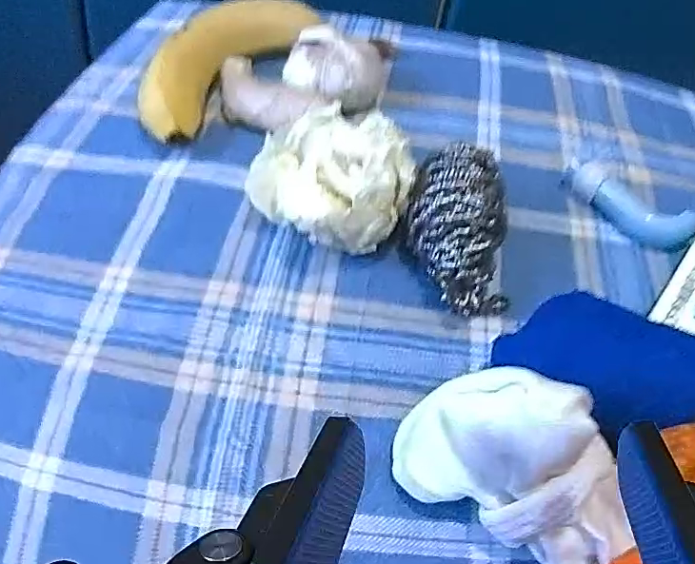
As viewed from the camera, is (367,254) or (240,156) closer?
(367,254)

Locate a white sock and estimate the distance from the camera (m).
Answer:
(509, 467), 0.143 m

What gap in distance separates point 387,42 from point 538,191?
0.472ft

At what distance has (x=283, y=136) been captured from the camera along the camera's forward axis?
0.240 m

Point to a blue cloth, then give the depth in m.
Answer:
[614, 361], 0.179 m

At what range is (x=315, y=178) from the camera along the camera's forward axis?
0.219 metres

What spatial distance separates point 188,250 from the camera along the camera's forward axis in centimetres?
24.5

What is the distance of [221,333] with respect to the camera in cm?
22.0

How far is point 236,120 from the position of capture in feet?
0.977

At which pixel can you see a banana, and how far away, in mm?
(205, 57), 299 mm

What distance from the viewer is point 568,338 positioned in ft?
0.612

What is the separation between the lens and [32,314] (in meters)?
0.219

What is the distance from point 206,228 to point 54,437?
11.0 centimetres

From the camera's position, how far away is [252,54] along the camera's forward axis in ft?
1.078

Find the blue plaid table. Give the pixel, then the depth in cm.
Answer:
[128,351], 21.2 cm

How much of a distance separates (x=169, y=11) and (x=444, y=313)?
1.041 feet

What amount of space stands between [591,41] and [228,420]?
2.109 ft

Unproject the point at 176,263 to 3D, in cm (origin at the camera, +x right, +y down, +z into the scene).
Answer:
(-7.2, -0.7, 24.0)

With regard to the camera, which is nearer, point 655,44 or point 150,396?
point 150,396

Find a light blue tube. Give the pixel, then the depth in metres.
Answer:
(625, 204), 0.259 metres

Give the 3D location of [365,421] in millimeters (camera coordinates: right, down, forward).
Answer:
(5, 48, 200)

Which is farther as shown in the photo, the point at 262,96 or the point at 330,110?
the point at 262,96

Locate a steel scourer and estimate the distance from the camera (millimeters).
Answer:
(457,223), 220 millimeters
